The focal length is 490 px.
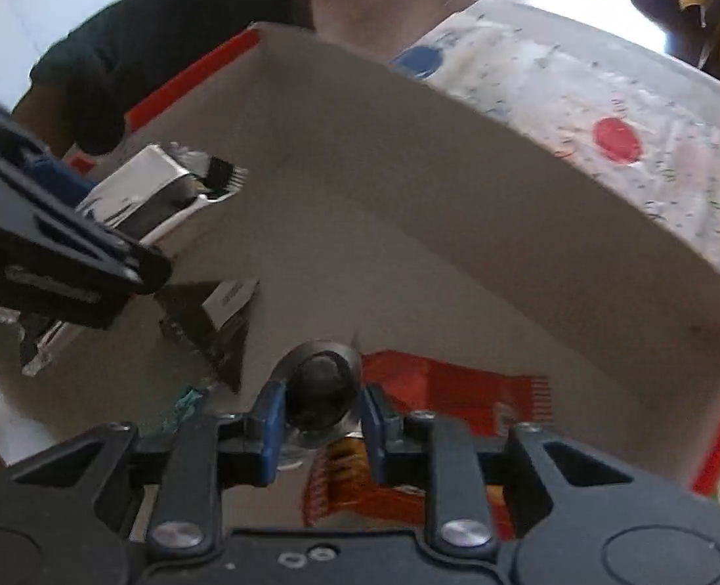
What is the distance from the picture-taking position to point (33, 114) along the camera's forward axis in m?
0.363

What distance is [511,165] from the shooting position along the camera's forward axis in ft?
0.627

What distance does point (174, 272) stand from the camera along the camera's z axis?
0.928 feet

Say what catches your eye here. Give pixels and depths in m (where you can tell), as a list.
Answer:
- foil packet [157, 188]: 0.193 m
- pouch [440, 385]: 0.207 m
- small teal scrap [187, 401]

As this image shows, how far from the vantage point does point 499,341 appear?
9.77 inches

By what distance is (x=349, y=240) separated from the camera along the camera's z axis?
0.283m

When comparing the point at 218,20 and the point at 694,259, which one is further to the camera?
the point at 218,20

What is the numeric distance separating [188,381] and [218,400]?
0.021 meters

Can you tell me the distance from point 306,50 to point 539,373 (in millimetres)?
203

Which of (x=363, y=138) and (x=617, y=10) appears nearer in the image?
(x=363, y=138)

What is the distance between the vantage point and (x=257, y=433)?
0.101 m

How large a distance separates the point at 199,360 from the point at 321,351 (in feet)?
0.411

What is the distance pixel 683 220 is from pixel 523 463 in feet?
0.948

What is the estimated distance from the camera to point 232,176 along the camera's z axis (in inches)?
8.32

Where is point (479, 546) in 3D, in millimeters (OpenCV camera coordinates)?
(16, 33, 56)

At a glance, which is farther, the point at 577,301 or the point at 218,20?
the point at 218,20

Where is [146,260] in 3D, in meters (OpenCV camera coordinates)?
(-0.081, -0.012, 0.174)

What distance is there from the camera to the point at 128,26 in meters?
0.393
